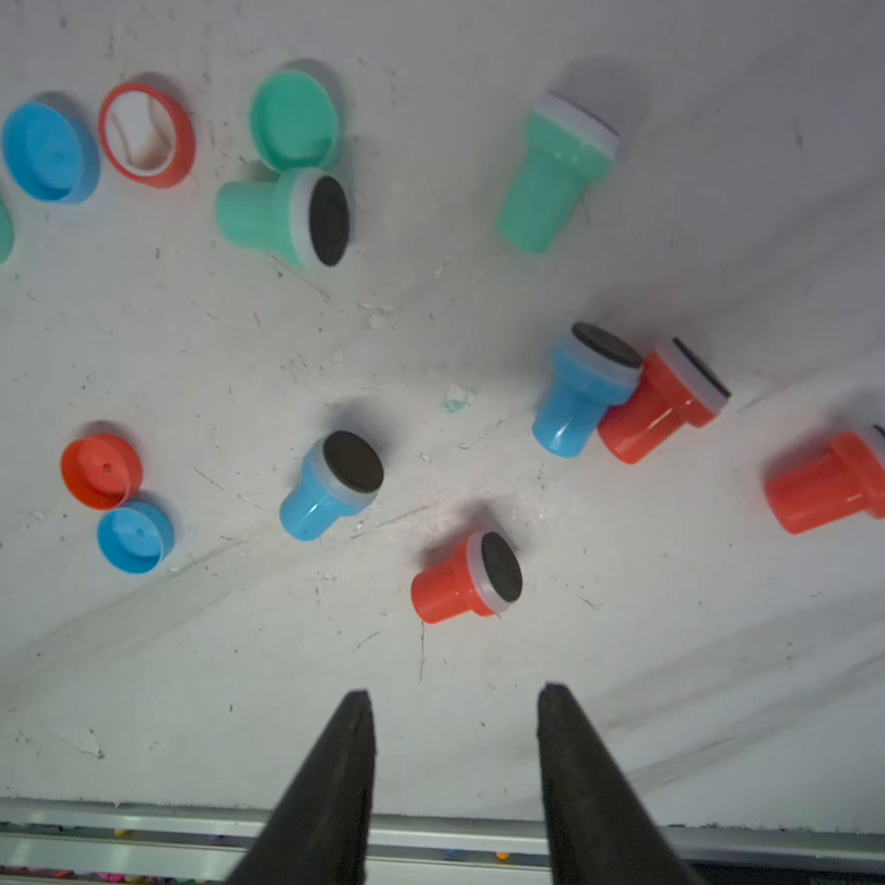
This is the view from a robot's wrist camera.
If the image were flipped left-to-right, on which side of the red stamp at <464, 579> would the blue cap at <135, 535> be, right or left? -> Right
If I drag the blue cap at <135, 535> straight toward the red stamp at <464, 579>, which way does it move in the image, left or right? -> Right
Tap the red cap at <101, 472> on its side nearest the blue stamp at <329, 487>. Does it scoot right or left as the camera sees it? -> Left
